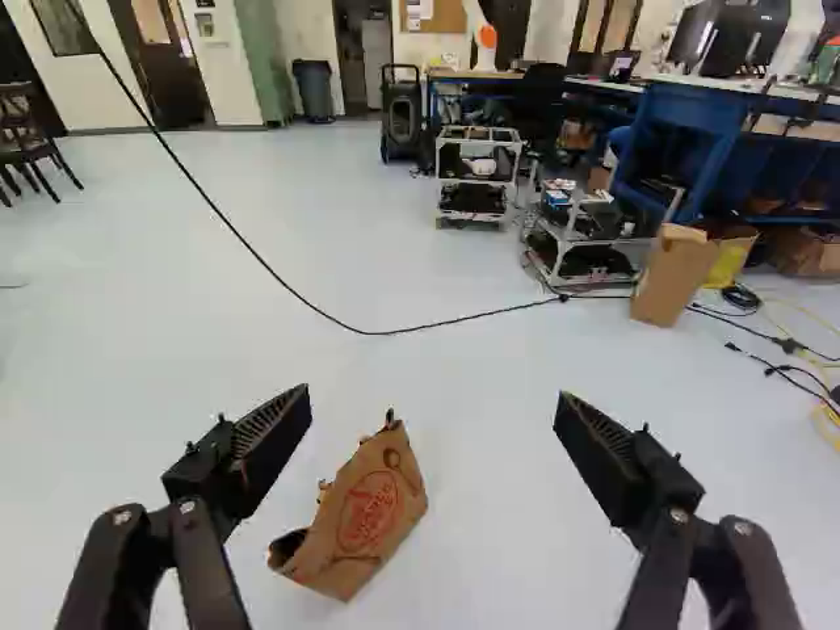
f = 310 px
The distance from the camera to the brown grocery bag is 760 mm.
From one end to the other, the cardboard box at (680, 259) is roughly 492 mm.
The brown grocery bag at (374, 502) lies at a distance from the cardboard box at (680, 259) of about 1684 mm.
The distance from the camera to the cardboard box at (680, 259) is 1476 mm.
